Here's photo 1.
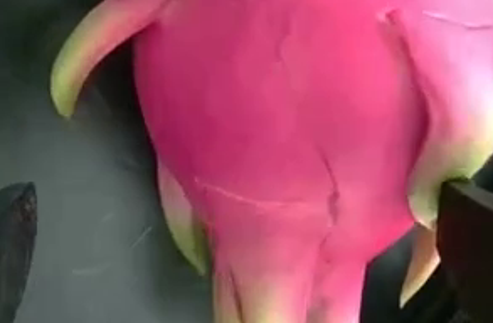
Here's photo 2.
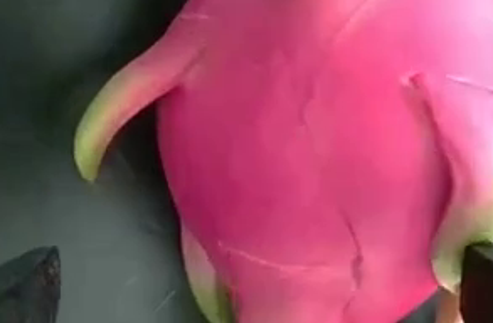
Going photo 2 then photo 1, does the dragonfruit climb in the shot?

yes

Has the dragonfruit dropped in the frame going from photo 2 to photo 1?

no

